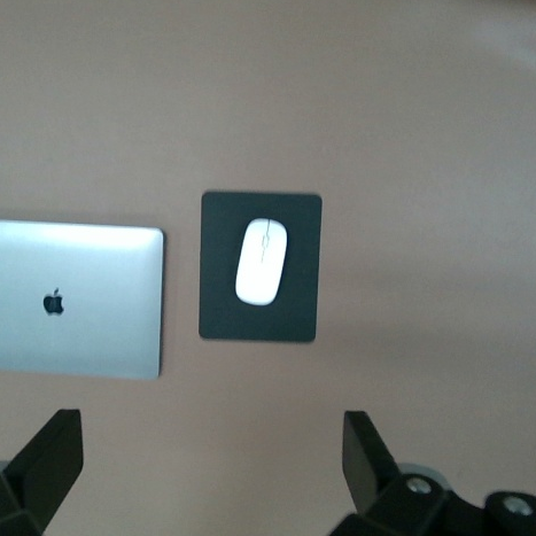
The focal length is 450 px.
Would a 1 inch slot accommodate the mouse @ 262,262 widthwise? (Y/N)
N
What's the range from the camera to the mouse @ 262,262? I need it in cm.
Roughly 59.5 centimeters.
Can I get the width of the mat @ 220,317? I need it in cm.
Around 16.4 centimeters, I'd say.
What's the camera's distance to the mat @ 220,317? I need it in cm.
62.6 centimeters, roughly.
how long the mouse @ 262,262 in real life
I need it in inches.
I make the mouse @ 262,262 about 4.6 inches.
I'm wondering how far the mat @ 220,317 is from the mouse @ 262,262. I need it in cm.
Estimated: 10.0 centimeters.
